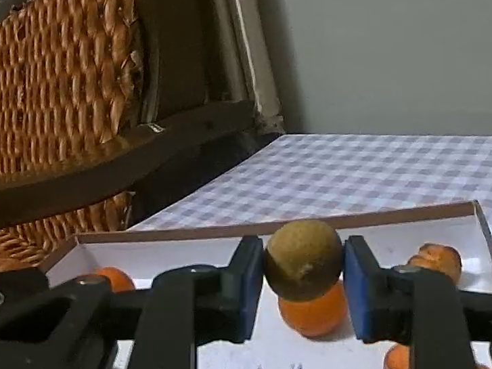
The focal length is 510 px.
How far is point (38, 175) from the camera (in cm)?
49.7
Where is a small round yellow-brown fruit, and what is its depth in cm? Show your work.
Pixel: (302, 268)
Endpoints: (303, 220), (303, 300)
Size in pixels = 300 - 220 = 80 px
Actual size ≈ 2.2 cm
Depth = focal length * actual size / size in pixels = 510 * 2.2 / 80 = 14.0 cm
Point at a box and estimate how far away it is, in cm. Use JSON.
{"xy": [275, 357], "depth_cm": 27.2}
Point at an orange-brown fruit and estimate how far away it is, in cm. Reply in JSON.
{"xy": [317, 317], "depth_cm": 27.1}
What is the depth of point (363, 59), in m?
0.688
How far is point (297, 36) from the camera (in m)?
0.748
